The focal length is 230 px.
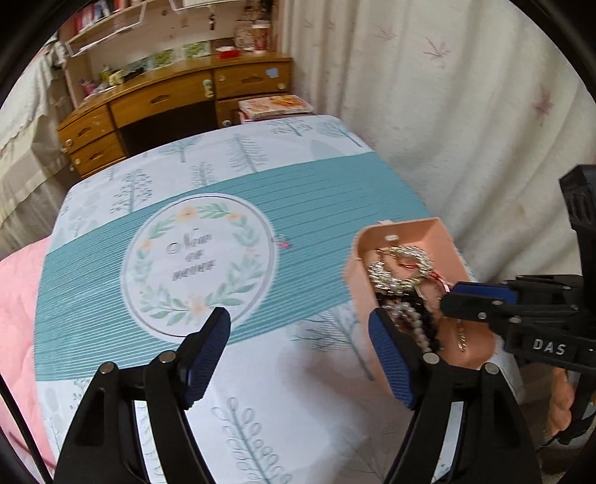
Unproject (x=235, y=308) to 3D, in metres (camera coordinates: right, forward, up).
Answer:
(-0.061, 0.218, -0.056)

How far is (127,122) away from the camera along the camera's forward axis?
0.696m

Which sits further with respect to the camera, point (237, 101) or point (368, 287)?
point (237, 101)

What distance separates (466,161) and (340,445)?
0.475m

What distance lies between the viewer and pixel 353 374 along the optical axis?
188 millimetres

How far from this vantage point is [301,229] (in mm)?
277

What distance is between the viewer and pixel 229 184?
317 mm

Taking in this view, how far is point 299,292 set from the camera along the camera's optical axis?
0.763ft

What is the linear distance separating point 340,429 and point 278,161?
1.224ft

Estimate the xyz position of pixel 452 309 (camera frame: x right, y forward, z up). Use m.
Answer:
(0.113, 0.135, -0.042)

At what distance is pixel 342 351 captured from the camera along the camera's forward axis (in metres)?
0.201

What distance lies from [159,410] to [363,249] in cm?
24.3

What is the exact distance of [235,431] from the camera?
0.499ft

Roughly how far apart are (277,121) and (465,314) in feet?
1.572

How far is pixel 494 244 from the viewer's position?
24.0cm

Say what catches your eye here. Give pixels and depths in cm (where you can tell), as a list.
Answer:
- peach jewelry box [441, 233]: 23.6 cm
- curtain [447, 112]: 29.5 cm
- small ring [283, 242]
- table [261, 391]: 17.6 cm
- wooden desk [168, 97]: 69.7 cm

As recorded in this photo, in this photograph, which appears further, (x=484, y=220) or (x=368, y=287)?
(x=484, y=220)

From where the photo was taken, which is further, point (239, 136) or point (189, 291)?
point (239, 136)
